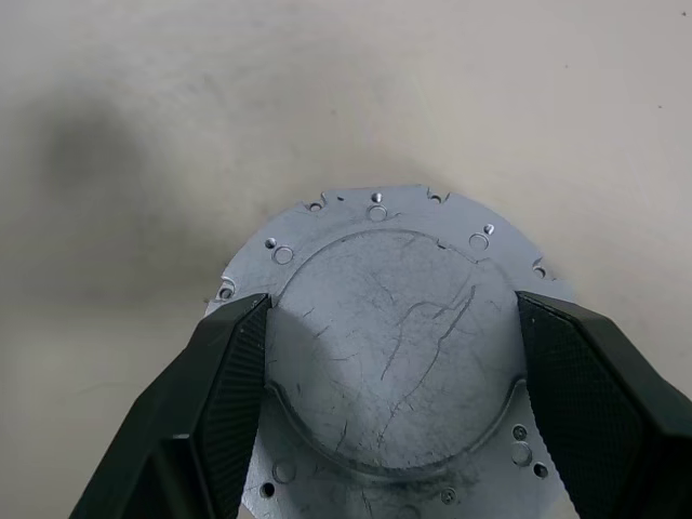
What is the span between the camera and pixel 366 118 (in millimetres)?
170

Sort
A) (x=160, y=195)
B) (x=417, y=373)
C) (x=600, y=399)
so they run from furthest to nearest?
(x=160, y=195) → (x=417, y=373) → (x=600, y=399)

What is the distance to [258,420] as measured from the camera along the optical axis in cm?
8.7

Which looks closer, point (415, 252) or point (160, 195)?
point (415, 252)

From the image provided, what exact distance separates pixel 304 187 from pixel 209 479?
0.114 m

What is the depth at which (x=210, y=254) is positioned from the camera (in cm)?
14.7

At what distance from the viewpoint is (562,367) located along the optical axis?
0.076 meters

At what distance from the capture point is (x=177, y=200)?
155 mm

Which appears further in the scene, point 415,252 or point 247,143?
point 247,143

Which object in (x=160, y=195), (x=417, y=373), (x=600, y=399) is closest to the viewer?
(x=600, y=399)

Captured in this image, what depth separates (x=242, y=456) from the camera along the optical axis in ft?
0.243

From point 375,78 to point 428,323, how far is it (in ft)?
0.408

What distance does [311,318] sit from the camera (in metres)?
0.095

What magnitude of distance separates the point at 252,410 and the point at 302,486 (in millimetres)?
18

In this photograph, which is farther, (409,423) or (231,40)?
(231,40)

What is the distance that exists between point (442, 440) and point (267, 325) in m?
0.043

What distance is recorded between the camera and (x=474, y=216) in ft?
0.348

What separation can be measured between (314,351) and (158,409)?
0.122 ft

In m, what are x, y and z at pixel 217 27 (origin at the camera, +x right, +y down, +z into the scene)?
(-0.056, -0.106, 0.191)

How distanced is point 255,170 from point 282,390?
0.097 m

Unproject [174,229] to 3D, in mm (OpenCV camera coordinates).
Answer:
(-59, -11, 150)

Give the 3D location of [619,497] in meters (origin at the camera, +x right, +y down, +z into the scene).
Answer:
(0.041, 0.035, 0.062)

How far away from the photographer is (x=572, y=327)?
0.243 ft
